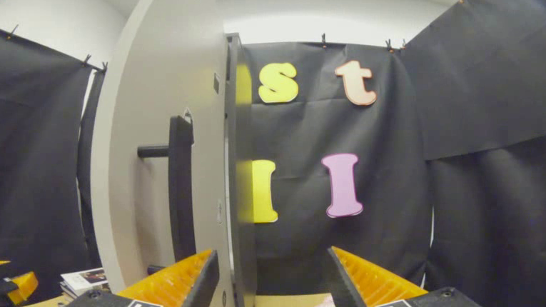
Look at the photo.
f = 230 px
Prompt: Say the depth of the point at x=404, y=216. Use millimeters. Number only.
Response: 883

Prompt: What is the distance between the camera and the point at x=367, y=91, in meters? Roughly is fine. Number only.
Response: 1.02

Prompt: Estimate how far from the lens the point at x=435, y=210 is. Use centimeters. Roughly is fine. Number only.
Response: 83

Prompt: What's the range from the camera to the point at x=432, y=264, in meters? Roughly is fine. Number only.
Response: 0.78

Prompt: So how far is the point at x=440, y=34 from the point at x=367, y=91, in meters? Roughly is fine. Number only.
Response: 0.52

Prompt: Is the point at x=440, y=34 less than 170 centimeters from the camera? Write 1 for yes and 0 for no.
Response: 1

